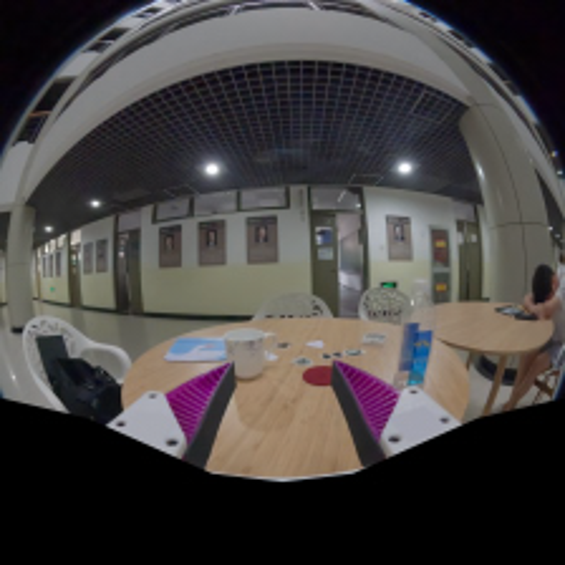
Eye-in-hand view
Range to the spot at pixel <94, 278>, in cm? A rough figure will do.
442
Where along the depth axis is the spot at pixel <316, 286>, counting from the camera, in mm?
4392
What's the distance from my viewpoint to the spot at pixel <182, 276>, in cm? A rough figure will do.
439
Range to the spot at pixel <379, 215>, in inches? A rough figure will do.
165
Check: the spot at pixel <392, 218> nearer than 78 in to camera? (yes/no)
no
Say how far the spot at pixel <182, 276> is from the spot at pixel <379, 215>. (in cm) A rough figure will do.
436
